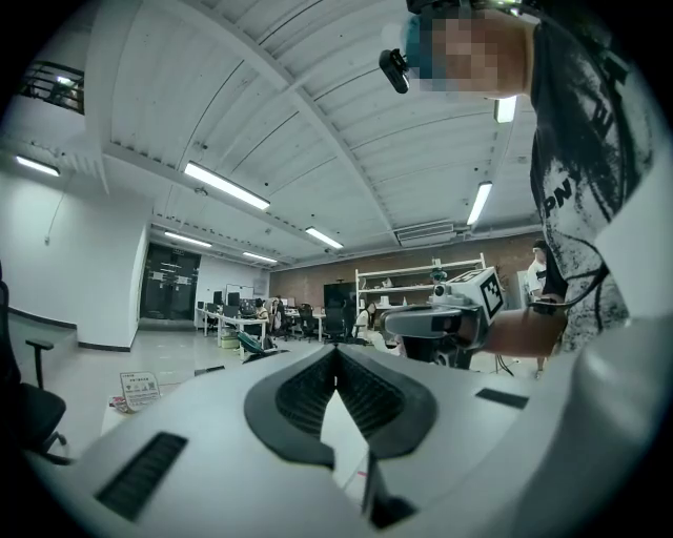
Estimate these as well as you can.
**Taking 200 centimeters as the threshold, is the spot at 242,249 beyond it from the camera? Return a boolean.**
True

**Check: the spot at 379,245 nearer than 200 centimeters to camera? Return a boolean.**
False

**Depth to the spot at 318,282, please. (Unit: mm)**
About 4946 millimeters.

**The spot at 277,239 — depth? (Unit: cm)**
About 428.4 centimeters.

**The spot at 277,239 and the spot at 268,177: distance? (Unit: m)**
About 2.373 meters.

